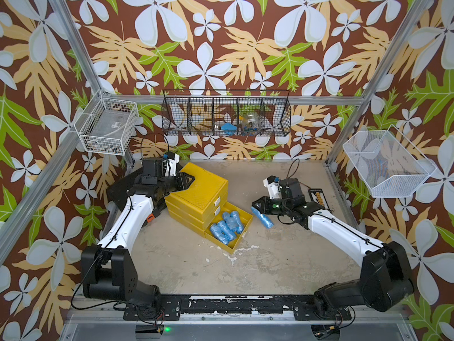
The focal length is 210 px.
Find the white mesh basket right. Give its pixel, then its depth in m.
(372, 153), 0.913 m
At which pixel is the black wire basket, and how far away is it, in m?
(201, 112), 0.982 m
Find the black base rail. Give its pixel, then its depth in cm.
(264, 307), 76.6 cm
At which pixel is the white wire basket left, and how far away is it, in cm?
(105, 124), 87.1 cm
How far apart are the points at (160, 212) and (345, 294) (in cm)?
77.8
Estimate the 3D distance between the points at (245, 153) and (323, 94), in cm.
48.1
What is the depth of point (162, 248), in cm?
90.7
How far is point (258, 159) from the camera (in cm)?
127.3
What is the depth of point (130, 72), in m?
0.877
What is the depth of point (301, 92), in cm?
94.2
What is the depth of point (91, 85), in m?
0.885
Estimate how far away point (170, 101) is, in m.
0.937
